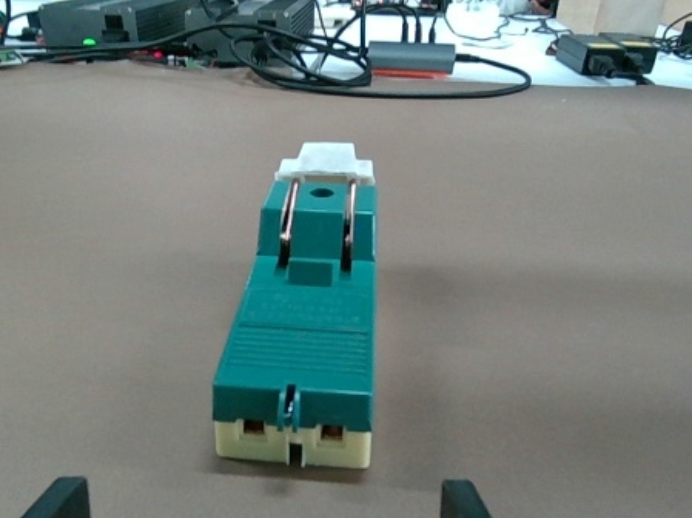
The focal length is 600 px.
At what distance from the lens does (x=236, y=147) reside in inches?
16.48

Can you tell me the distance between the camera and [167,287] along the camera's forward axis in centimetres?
25.1

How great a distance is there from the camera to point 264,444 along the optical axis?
0.164 meters

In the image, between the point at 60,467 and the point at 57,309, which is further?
the point at 57,309

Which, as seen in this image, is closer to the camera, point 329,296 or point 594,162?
point 329,296

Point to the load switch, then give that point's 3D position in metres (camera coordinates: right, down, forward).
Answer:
[298,335], at (-0.014, 0.022, 0.174)

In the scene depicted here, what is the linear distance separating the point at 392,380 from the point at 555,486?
6.1 cm

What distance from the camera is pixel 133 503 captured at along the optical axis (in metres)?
0.152

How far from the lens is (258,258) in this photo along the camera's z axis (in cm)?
21.2

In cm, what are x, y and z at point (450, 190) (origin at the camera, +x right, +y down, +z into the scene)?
(6.2, -4.0, 36.0)

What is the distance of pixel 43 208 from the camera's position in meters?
0.318

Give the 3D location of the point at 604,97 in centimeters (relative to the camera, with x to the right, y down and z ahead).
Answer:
(24.0, -14.9, 57.7)

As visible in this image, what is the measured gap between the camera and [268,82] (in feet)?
1.957

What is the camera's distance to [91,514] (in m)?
0.148

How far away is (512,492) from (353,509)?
4.4cm

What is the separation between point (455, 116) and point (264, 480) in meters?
0.407

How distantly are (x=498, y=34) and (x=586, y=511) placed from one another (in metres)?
0.928

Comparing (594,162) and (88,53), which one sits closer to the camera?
(594,162)
